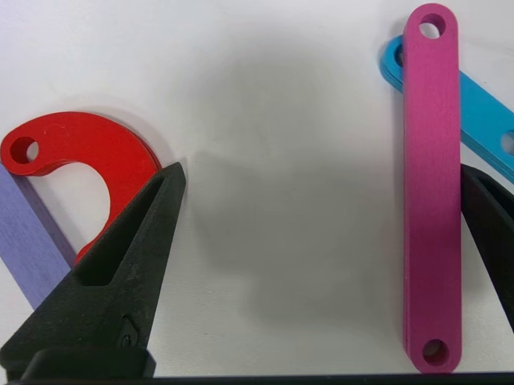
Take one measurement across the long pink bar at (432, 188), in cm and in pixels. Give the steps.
Actual size ≈ 1.8 cm
Edge pixels: (404, 188), (460, 188)
Size in pixels = 460 − 404 = 56 px
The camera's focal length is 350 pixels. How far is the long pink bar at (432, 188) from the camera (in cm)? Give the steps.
Depth = focal length × actual size / size in pixels = 350 × 1.8 / 56 = 11.2 cm
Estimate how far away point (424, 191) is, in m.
0.12
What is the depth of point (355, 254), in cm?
12.8
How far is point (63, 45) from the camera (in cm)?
13.9
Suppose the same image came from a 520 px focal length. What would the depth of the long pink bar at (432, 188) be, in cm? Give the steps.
Depth = focal length × actual size / size in pixels = 520 × 1.8 / 56 = 16.7 cm
